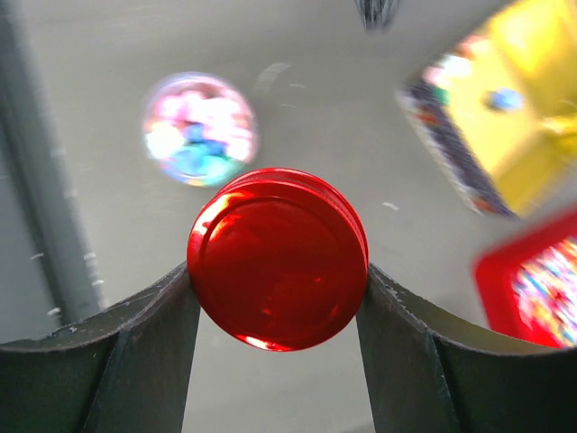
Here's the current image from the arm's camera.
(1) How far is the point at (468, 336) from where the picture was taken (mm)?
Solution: About 73 mm
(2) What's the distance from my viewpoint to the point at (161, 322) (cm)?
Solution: About 9.4 cm
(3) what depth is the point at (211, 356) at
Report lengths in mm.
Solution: About 353 mm
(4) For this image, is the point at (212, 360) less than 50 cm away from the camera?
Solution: Yes
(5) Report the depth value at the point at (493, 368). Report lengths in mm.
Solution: About 50 mm
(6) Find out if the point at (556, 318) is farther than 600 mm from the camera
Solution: No
